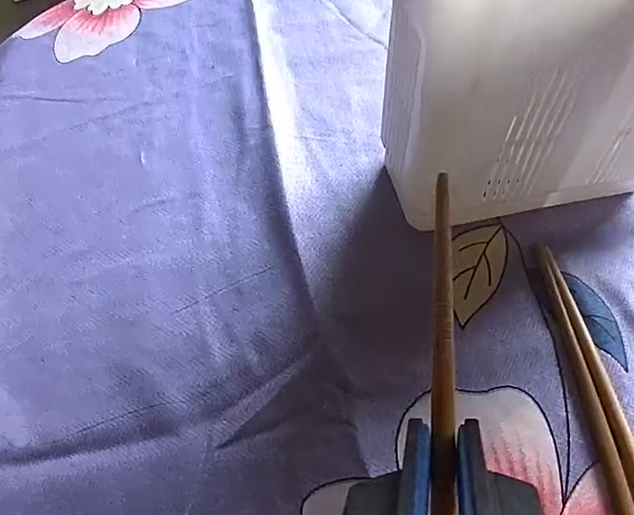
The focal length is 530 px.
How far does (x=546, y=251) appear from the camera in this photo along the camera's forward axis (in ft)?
0.723

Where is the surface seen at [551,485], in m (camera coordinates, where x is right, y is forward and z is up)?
(0.086, 0.175, -0.087)

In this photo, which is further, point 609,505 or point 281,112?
point 281,112

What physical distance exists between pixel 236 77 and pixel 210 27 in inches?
2.34

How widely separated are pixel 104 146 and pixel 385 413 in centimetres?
20.2

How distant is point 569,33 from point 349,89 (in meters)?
0.157

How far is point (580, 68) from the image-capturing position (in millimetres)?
151

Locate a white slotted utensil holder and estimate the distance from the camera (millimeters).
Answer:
(556, 25), 133 millimeters

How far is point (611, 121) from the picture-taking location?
0.180 meters

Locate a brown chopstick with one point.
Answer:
[442, 293]

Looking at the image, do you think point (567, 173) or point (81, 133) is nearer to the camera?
point (567, 173)

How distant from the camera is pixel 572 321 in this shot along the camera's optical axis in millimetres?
205

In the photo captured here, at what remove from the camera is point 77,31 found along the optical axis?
335 millimetres

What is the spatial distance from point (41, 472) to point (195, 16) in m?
0.283

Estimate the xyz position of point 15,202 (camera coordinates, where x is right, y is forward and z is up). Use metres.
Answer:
(-0.168, 0.259, 0.033)

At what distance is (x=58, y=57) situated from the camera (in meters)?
0.321

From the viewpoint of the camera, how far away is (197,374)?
8.11 inches

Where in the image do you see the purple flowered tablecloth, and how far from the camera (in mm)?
[141,277], 230 mm

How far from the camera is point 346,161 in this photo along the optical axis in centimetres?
25.5

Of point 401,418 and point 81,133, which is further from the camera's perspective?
point 81,133
